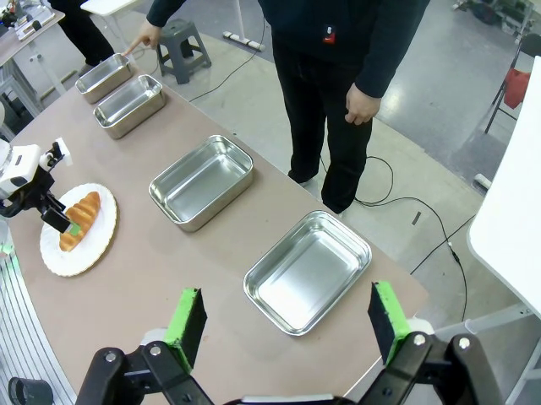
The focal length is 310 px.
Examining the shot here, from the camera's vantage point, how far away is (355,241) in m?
0.47

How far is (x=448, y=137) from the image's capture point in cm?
171.5

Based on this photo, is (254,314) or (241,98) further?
(241,98)

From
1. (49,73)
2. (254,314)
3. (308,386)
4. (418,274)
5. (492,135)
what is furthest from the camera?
(492,135)

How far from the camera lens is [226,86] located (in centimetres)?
213.7

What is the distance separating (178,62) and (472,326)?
2.35 m

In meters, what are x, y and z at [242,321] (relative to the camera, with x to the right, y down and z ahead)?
(-0.047, 0.183, 0.472)

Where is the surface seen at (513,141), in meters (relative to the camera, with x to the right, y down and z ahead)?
(0.641, -0.178, 0.613)

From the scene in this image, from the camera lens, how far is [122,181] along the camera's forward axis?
0.64 m

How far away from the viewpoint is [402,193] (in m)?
1.55

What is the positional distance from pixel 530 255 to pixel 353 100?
546 millimetres

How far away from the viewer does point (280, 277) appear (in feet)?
1.65

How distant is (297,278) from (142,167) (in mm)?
423

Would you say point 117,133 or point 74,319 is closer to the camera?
point 74,319

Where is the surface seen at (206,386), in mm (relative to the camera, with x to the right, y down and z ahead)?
(-103, 283, 423)

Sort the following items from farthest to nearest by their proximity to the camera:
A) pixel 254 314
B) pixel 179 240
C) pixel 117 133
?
pixel 117 133
pixel 179 240
pixel 254 314

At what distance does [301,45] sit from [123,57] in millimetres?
572

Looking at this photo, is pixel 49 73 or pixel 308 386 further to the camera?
pixel 49 73

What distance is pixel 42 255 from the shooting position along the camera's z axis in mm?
545

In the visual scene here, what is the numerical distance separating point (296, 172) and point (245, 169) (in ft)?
3.17

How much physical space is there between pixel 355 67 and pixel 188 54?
1.95 m

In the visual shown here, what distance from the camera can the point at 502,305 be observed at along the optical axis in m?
1.18

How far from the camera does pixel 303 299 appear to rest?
48.0cm
